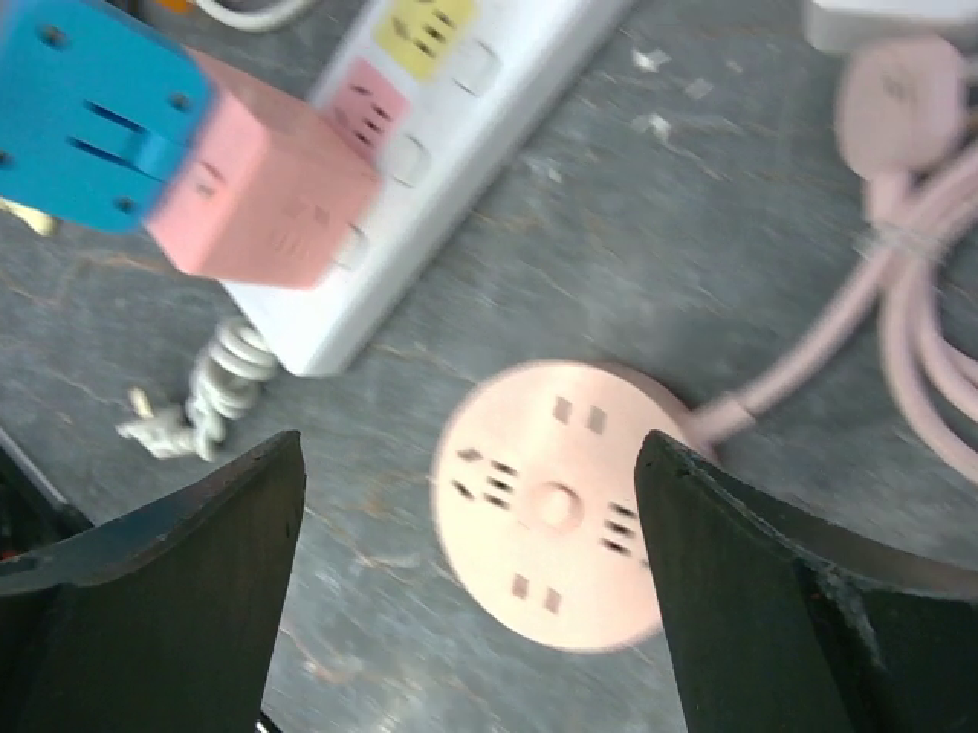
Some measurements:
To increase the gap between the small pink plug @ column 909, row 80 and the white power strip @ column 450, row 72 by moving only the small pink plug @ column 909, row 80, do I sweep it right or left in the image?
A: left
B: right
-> B
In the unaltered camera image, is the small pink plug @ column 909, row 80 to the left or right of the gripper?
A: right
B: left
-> A
